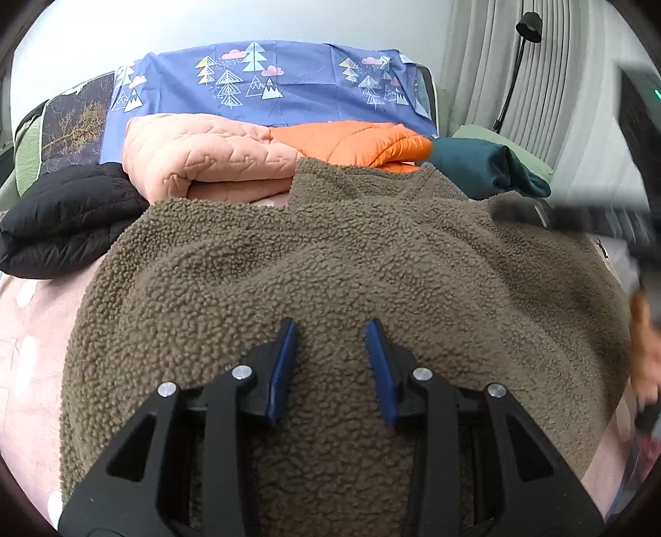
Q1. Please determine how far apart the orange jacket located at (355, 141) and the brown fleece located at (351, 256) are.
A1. about 10 in

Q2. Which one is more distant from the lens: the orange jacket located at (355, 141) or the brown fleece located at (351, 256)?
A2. the orange jacket

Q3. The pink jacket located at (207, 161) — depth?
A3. about 9 in

